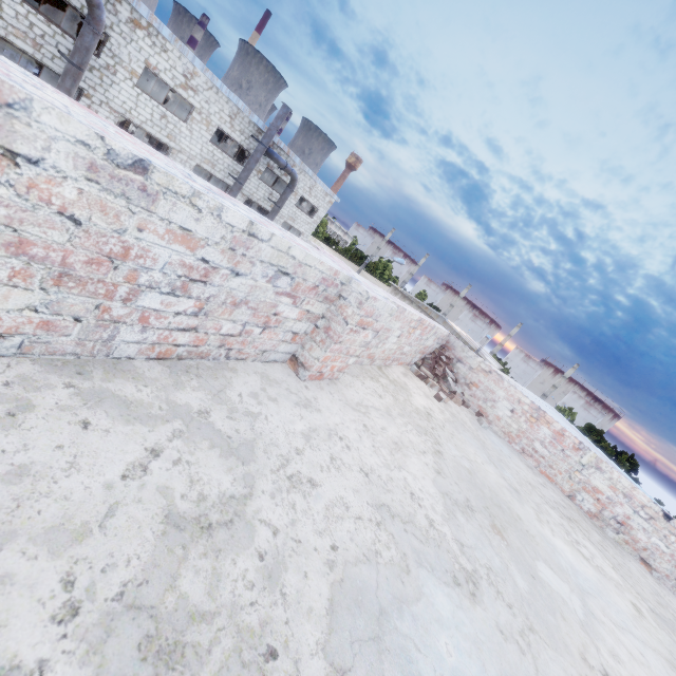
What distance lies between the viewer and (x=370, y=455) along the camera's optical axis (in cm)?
222

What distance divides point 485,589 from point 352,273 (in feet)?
7.13

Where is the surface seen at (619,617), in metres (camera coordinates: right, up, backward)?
(2.31, -2.29, -2.77)

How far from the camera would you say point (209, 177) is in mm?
38719

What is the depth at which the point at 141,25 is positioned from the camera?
1505cm

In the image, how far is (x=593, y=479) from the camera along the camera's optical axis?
205 inches

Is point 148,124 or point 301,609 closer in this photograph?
point 301,609

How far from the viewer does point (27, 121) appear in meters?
0.80

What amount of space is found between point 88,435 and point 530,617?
243 cm

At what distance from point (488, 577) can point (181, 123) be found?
23.3m

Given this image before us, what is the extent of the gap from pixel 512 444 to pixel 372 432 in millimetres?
4330

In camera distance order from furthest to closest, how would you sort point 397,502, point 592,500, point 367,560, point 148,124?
point 148,124
point 592,500
point 397,502
point 367,560

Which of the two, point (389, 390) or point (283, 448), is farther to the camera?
point (389, 390)

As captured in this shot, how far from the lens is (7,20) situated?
12602 millimetres

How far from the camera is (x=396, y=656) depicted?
1175 millimetres

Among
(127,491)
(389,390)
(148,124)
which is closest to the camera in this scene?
(127,491)

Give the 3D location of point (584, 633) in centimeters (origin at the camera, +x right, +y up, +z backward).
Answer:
(159, -190, -218)

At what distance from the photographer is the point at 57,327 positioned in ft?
3.86

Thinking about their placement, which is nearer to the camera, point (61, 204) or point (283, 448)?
point (61, 204)

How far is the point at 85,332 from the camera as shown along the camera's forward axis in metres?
1.26

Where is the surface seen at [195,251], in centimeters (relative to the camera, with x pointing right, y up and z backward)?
(-57, 34, -135)

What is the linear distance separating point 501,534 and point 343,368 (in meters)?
1.74

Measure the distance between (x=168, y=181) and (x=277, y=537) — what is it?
130 cm
